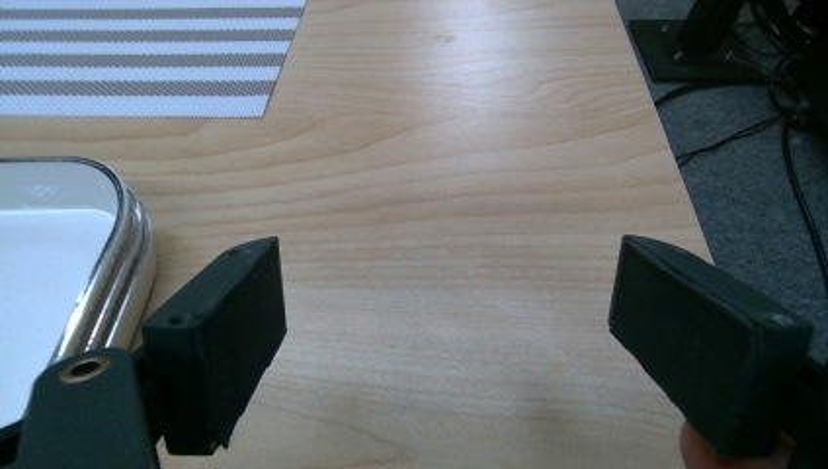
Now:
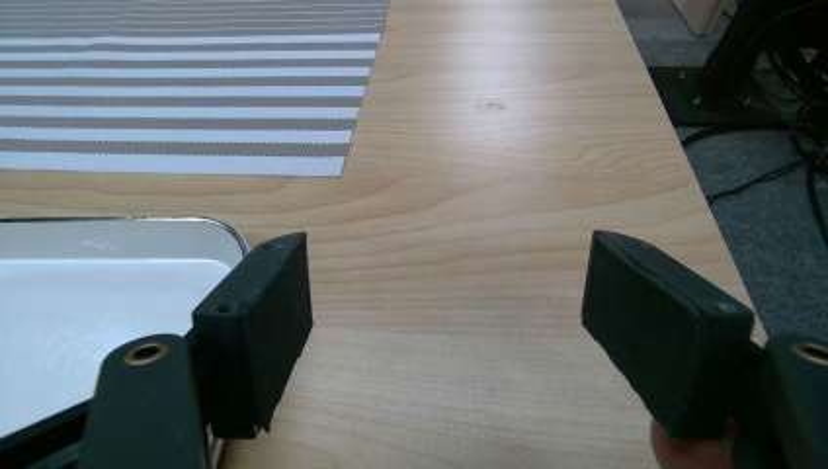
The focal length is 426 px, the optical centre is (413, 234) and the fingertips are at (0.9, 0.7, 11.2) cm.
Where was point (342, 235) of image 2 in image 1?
[259, 181]
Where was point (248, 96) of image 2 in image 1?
[163, 30]
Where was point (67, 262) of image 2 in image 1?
out of view
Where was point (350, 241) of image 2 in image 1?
[267, 188]
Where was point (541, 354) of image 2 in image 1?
[473, 308]
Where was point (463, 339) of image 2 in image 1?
[387, 293]
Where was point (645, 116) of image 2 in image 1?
[608, 47]
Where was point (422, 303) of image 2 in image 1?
[343, 255]
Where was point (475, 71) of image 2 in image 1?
[423, 1]
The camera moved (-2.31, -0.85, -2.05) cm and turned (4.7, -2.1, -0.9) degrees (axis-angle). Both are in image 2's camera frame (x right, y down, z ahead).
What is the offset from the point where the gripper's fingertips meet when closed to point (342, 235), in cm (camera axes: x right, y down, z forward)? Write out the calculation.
Same point in image 1: (259, 181)
Lens distortion: small
Without the rotation = (259, 181) rotated by (-4.7, 2.1, 0.9) degrees = (278, 214)
Shift in x = 278 - 342 = -64 px
Pixels from centre = 278 - 413 = -135 px
Depth = (focal length * move right - pixels from centre * move ahead) / shift = (426 * (-2.31) - (-135) * (-2.05)) / (-64) = (-984.06 - 276.75) / (-64) = -1260.81 / (-64) = 19.7 cm
Right of the camera = (x - centre x) * depth / focal length = (342 - 413) * 19.7 / 426 = -3.3 cm
Down from the camera = (y - centre y) * depth / focal length = (235 - 234) * 19.7 / 426 = 0.0 cm
From the fingertips = (right, down, depth) - fingertips = (-3.3, 0.0, 19.7) - (0.9, 0.7, 11.2) = (-4.2, -0.7, 8.5) cm
Would the fingertips close on that exact spot? no
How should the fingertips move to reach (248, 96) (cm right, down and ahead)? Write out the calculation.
Same point in image 1: (163, 30)
Lens distortion: small
Without the rotation = (163, 30) rotated by (-4.7, 2.1, 0.9) degrees = (194, 71)
Shift in x = 194 - 248 = -54 px
Pixels from centre = 194 - 413 = -219 px
Depth = (focal length * move right - pixels from centre * move ahead) / shift = (426 * (-2.31) - (-219) * (-2.05)) / (-54) = (-984.06 - 448.95) / (-54) = -1433.01 / (-54) = 26.5 cm
Right of the camera = (x - centre x) * depth / focal length = (248 - 413) * 26.5 / 426 = -10.3 cm
Down from the camera = (y - centre y) * depth / focal length = (96 - 234) * 26.5 / 426 = -8.6 cm
From the fingertips = (right, down, depth) - fingertips = (-10.3, -8.6, 26.5) - (0.9, 0.7, 11.2) = (-11.2, -9.3, 15.3) cm
Would the fingertips close on that exact spot? no
